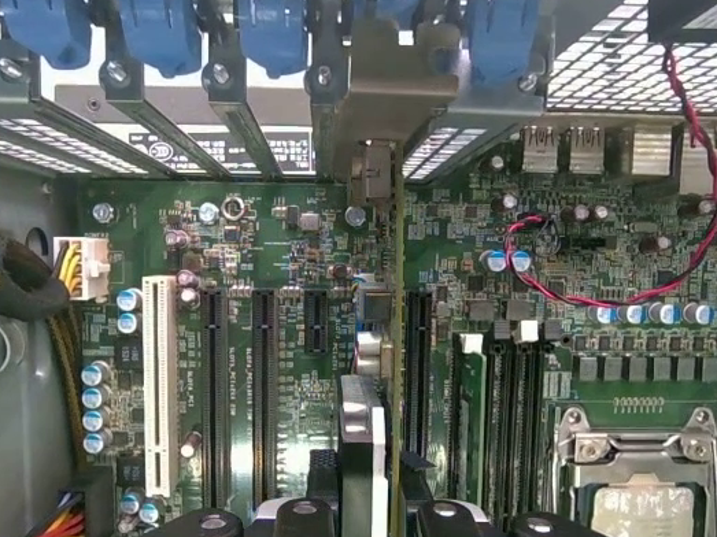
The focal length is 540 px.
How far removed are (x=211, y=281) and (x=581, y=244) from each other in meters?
0.149

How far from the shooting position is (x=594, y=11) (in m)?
0.109

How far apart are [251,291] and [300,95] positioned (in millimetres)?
115

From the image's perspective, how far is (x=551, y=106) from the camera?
184 millimetres

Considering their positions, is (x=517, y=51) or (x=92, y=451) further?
(x=92, y=451)

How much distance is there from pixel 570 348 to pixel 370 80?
16.1 centimetres

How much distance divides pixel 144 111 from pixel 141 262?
0.110 metres

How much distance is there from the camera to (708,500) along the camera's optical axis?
8.89 inches

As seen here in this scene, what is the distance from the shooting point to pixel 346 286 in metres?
0.219

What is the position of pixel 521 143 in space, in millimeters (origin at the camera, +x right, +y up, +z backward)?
(61, 47, -207)

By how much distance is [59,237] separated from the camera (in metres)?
0.188

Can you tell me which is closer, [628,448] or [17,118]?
[17,118]

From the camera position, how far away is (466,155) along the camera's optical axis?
15.9 cm

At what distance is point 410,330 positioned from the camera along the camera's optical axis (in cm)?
21.9

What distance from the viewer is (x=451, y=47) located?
10.6cm

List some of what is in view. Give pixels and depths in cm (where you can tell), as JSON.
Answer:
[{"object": "processor socket", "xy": [636, 489], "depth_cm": 22.2}, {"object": "green motherboard", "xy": [561, 319], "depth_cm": 22.4}, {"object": "gpu", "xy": [362, 436]}]

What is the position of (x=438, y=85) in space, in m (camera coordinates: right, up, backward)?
(0.016, 0.036, -0.109)
